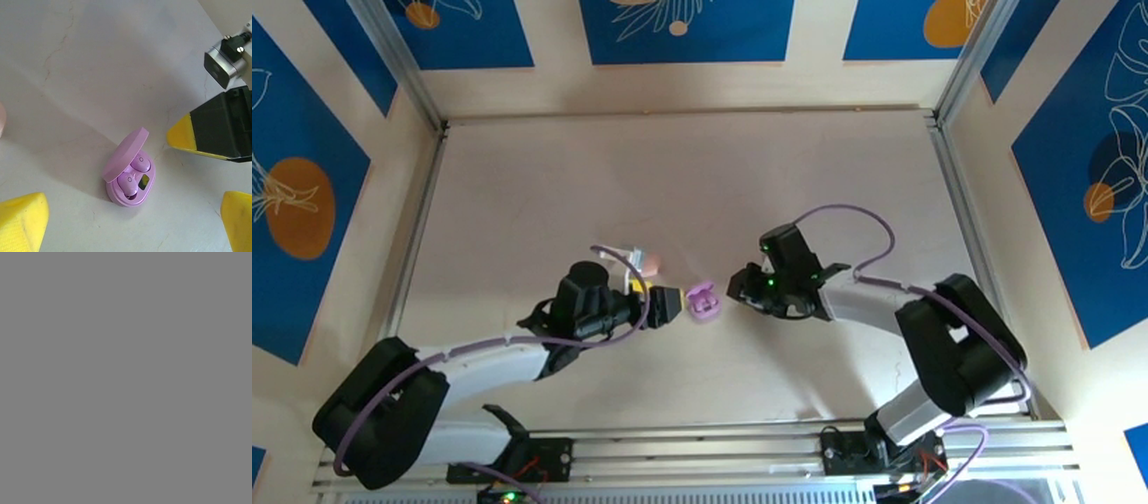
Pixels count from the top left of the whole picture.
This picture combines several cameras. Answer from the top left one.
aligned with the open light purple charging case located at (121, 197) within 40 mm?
No.
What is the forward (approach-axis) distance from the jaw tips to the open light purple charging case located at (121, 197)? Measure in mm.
62 mm.
